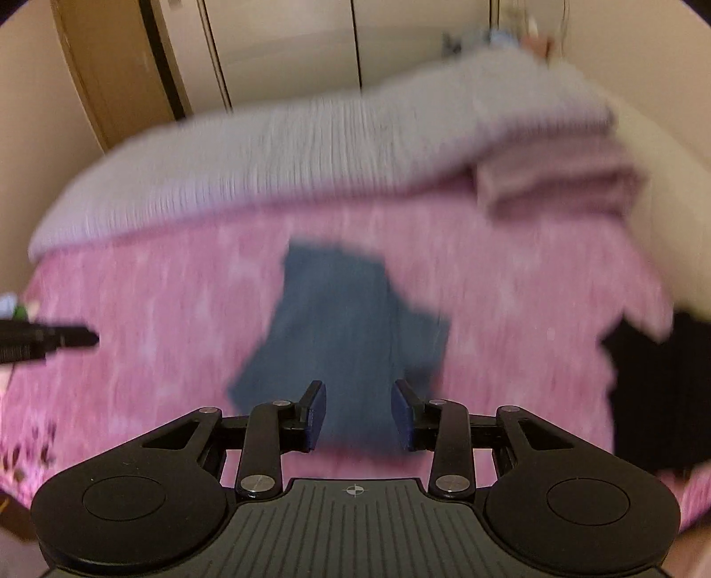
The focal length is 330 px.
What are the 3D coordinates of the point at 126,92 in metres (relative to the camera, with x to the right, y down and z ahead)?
(-1.493, -1.404, 1.421)

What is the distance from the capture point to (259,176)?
0.719 metres

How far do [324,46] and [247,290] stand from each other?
5.529 ft

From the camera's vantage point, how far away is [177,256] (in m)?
0.730

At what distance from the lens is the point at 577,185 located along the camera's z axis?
61.0 centimetres

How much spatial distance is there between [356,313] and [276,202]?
1.224 ft

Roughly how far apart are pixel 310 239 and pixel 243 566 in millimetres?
701

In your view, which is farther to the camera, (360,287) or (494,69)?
(494,69)

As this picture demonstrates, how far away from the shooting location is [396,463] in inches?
16.44

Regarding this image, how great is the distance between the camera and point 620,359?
0.448 m

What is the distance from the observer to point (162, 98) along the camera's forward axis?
59.85 inches

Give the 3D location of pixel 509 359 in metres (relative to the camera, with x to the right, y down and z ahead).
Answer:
(0.251, 0.084, 0.496)

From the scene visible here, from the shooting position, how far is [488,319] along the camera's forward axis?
1.793 feet

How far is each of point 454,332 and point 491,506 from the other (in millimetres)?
510

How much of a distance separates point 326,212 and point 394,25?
153.9 centimetres

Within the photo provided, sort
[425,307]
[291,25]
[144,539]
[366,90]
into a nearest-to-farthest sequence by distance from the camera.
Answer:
[144,539], [425,307], [291,25], [366,90]

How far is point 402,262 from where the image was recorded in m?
0.641

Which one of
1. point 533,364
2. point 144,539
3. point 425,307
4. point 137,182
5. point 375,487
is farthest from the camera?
point 137,182

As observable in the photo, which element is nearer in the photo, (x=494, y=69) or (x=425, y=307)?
(x=425, y=307)

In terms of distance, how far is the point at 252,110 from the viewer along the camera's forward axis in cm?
99.4

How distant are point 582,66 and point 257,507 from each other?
4.967 feet

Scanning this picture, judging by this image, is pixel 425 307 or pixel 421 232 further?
pixel 421 232

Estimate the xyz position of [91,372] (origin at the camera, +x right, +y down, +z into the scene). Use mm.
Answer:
(-585, 142, 552)
